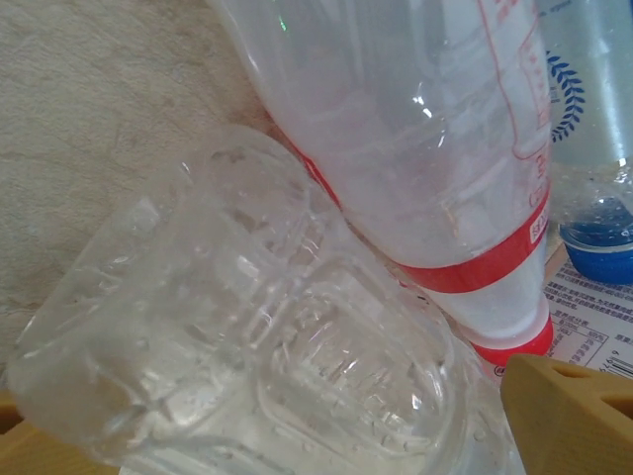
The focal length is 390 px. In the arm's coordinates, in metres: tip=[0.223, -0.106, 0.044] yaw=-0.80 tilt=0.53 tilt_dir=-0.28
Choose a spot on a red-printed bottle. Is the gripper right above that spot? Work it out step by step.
Red-printed bottle: pixel (411, 103)
Spot straight below the gripper: (275, 331)
Gap right in the image ≈ 0.008 m
Gap up in the image ≈ 0.062 m
Image right, in the arm's axes = (cos(yaw), sin(yaw)) = (cos(-0.80), sin(-0.80)) = (0.697, -0.717)
Image up, in the arm's axes = (-sin(yaw), cos(yaw)) = (0.717, 0.697)
Move = gap right * image right + gap up * image up = 0.008 * (0.697, -0.717) + 0.062 * (0.717, 0.697) = (0.050, 0.037) m
Target = tip + move = (0.223, -0.106) + (0.050, 0.037) = (0.273, -0.069) m
Distance to move = sqrt(0.050^2 + 0.037^2) = 0.062 m
Lined up (within 0.02 m)? 0.062 >= 0.02, so no
